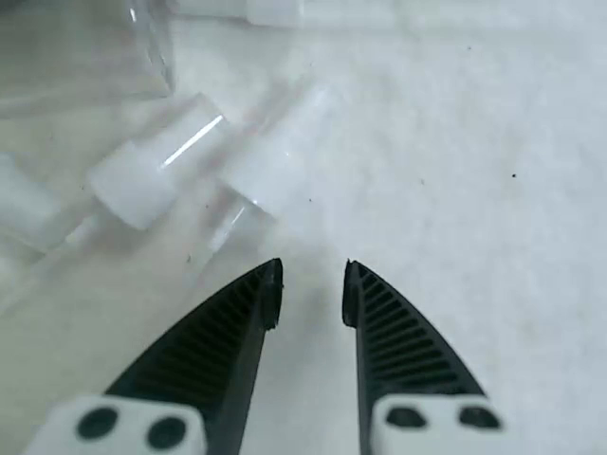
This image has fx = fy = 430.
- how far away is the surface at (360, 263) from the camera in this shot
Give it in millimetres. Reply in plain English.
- Its depth is about 143 millimetres.
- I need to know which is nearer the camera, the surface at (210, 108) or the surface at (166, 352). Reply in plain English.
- The surface at (166, 352) is the nearer one.
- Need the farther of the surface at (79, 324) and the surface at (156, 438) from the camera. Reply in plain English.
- The surface at (79, 324) is more distant.
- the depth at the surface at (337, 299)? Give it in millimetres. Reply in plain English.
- About 143 millimetres from the camera.
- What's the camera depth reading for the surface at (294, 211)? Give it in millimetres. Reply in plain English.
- Somewhere near 144 millimetres.
